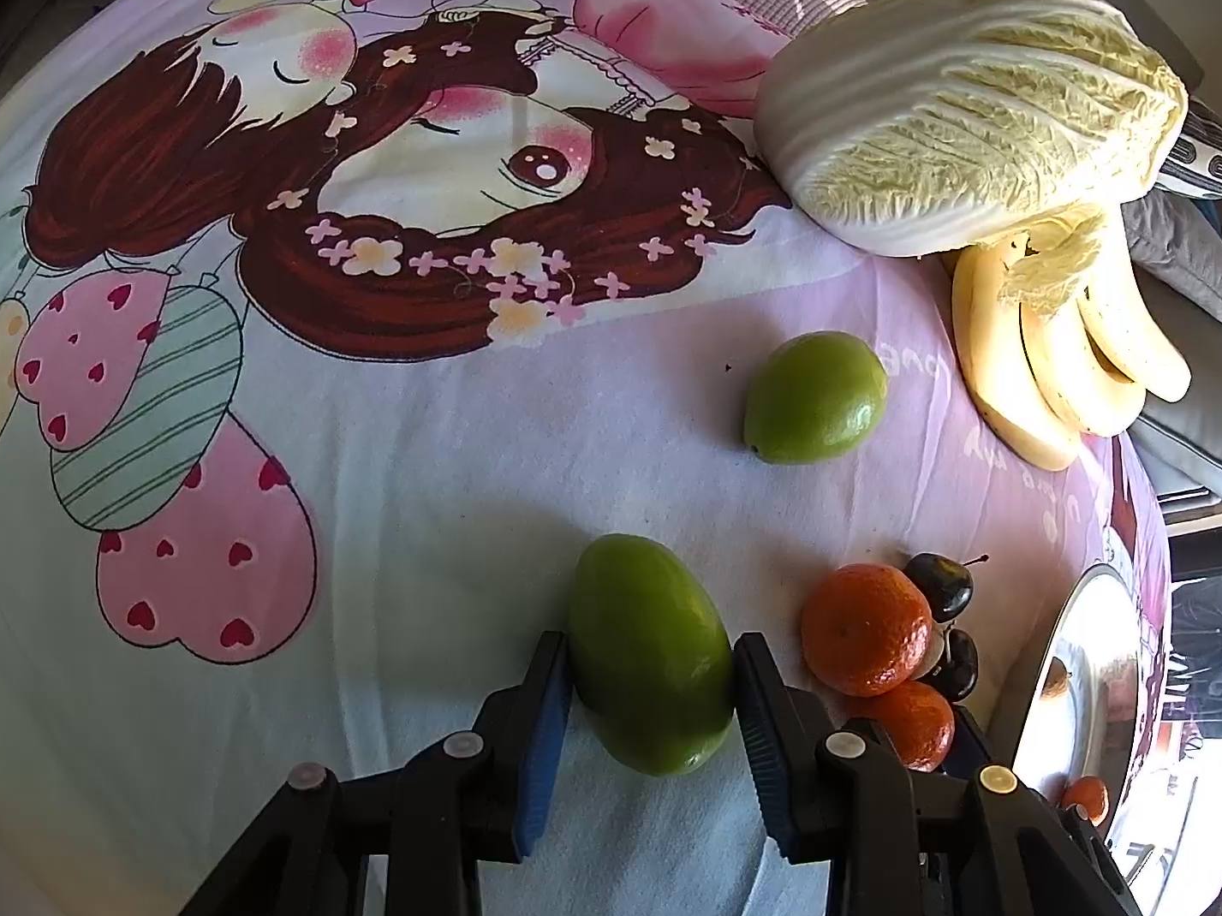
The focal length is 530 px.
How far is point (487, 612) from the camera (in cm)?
12.0
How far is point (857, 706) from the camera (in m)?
0.147
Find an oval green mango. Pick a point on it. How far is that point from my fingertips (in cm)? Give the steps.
Where the fingertips would meet: pixel (647, 650), depth ≈ 13.1 cm
Oval green mango: pixel (650, 651), depth ≈ 10.6 cm
Ahead = object depth - fingertip depth = 10.6 - 13.1 = -2.5 cm
Right of the fingertips ≈ 0.1 cm
Down from the fingertips ≈ -0.6 cm
Total distance = sqrt(ahead^2 + right^2 + down^2) = sqrt((-2.5)^2 + 0.1^2 + (-0.6)^2) = 2.6 cm
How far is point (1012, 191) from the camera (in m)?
0.118
